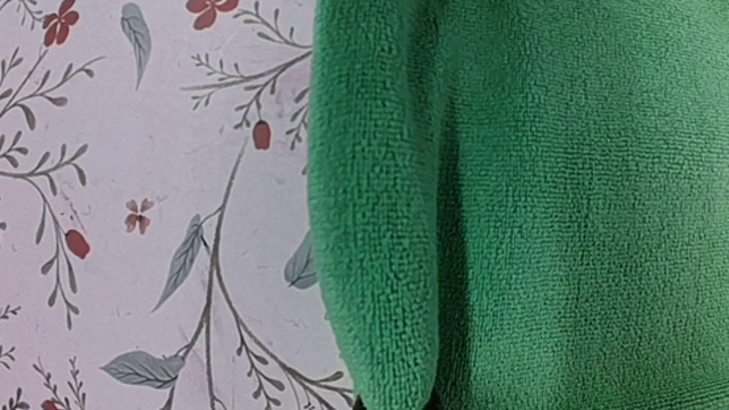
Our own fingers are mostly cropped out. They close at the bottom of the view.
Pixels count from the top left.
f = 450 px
finger-to-green towel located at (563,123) gap:
8.0 cm
